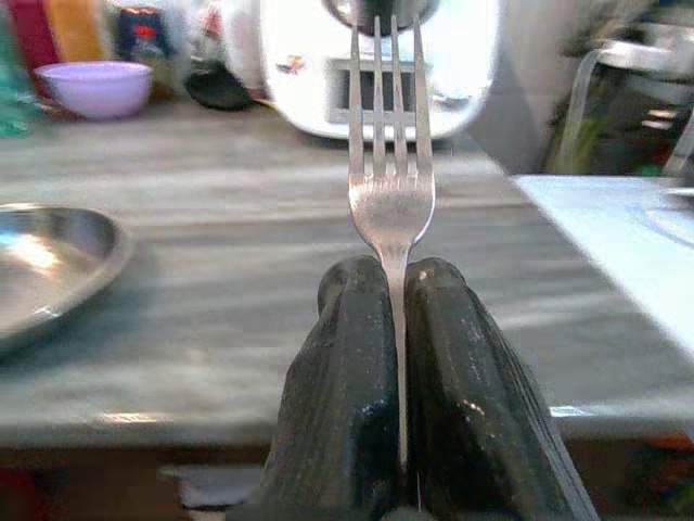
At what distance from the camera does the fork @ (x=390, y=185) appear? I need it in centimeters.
11.9 centimeters
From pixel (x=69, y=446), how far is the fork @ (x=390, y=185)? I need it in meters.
0.194 meters
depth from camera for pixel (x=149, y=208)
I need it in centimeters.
37.5 centimeters
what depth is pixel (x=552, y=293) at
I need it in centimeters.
28.2 centimeters
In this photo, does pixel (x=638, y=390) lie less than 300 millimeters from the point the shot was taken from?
yep
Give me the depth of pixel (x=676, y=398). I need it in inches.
8.3 inches
